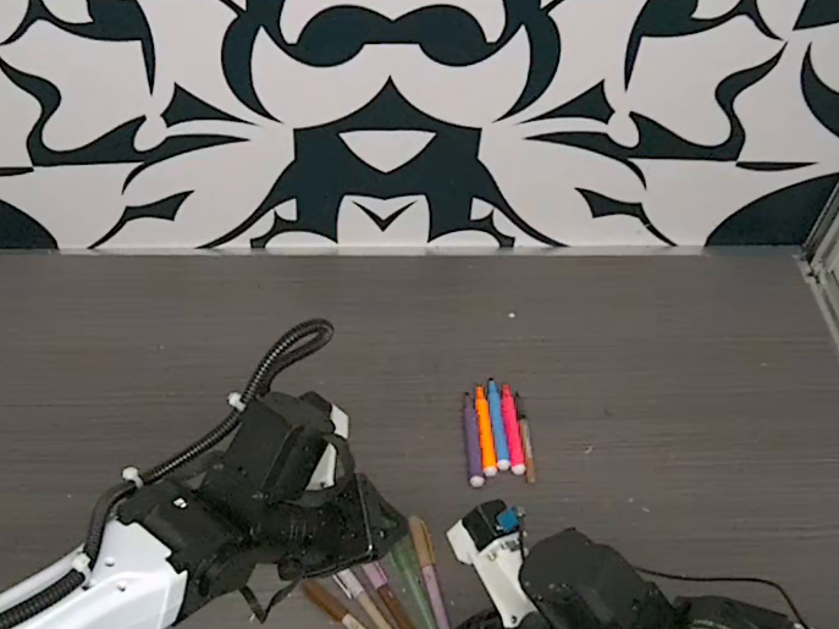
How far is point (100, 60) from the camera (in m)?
1.05
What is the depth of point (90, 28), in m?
1.01
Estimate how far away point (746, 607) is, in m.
0.58
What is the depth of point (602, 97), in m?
1.11
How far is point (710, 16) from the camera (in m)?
1.02
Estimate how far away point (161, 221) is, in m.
1.23
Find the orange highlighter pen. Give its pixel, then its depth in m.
(486, 445), 1.029 m
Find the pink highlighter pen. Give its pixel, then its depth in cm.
(515, 463), 101.8 cm
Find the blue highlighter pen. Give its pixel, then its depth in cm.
(502, 457), 101.9 cm
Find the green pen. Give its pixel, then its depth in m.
(535, 412), 1.072 m
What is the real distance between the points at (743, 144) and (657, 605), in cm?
74.7
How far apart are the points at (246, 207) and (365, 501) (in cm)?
60.9
